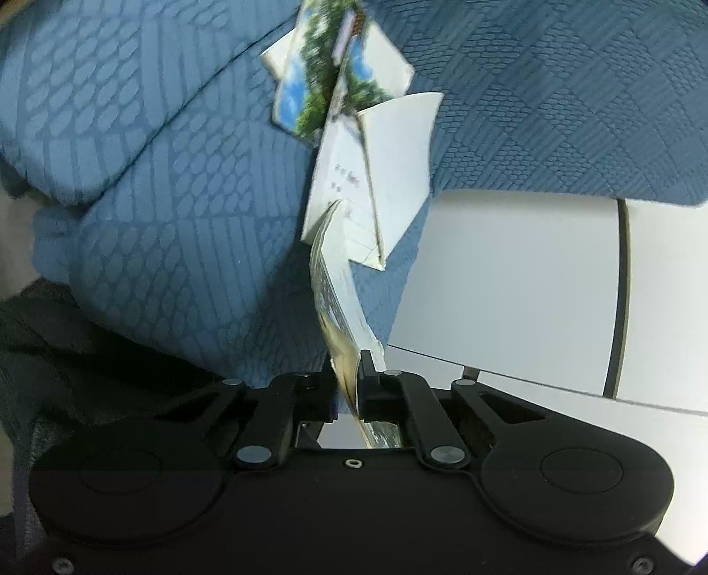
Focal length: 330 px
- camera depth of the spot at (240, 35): 157 millimeters
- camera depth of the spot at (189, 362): 175 millimeters
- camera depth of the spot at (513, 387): 440 millimeters
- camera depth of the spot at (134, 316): 140 millimeters
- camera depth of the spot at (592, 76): 251 millimeters
